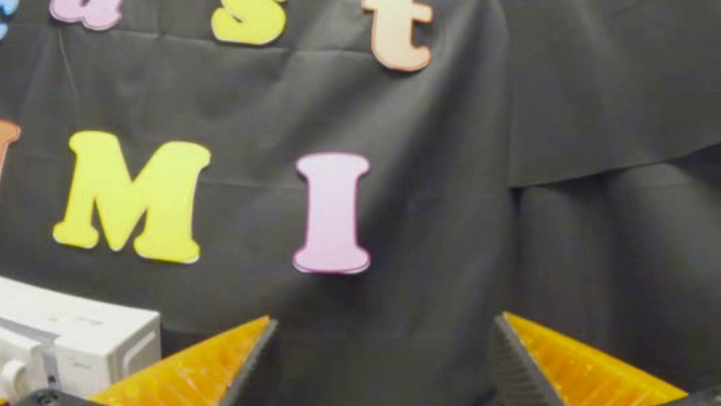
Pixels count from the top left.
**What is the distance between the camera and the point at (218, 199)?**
~94.0 cm

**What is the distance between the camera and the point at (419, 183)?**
~106.6 cm

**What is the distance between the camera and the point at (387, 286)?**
~102.4 cm

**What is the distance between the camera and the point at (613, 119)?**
~74.7 cm

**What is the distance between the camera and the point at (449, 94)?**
~108.2 cm

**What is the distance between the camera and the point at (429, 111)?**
~105.2 cm

